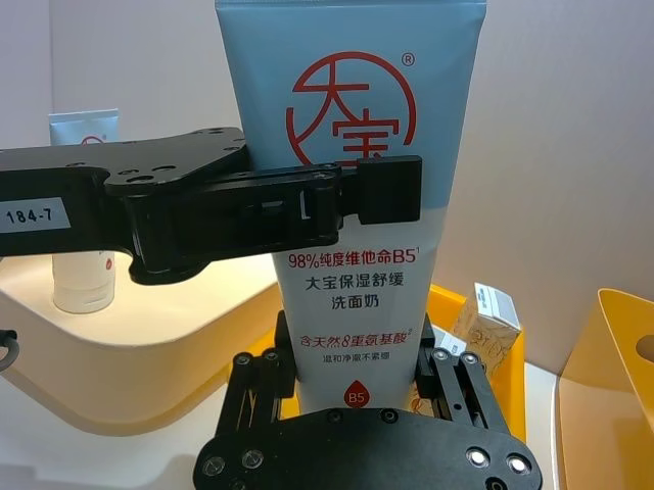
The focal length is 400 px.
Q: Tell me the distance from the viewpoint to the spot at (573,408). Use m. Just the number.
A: 0.34
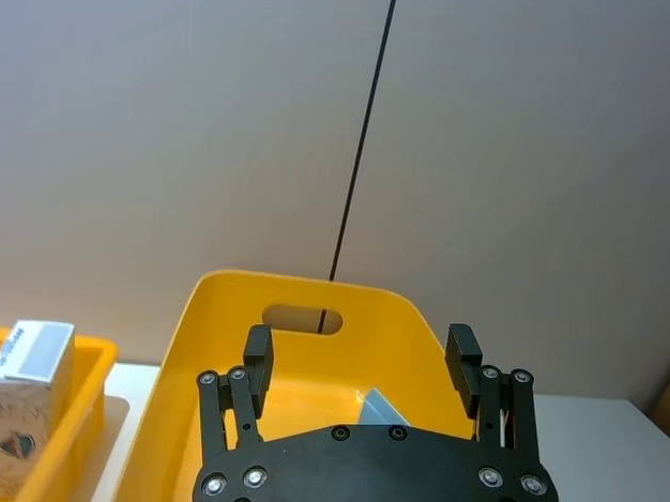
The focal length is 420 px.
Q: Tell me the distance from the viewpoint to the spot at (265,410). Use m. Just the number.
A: 0.40
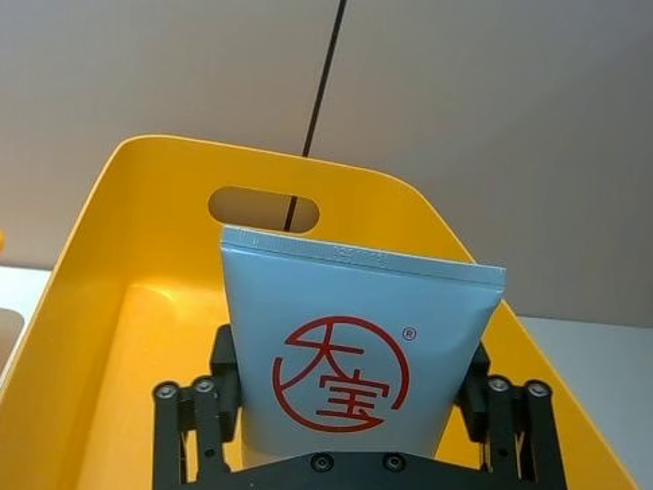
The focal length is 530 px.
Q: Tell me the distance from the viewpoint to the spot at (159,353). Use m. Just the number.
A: 0.34
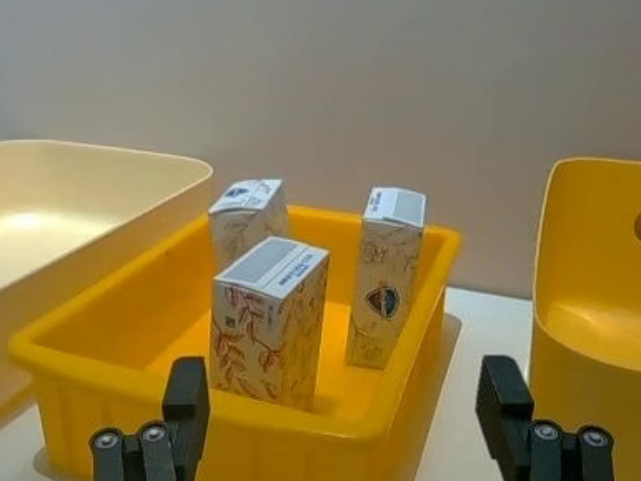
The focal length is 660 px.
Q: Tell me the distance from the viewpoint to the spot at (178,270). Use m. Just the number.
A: 0.42
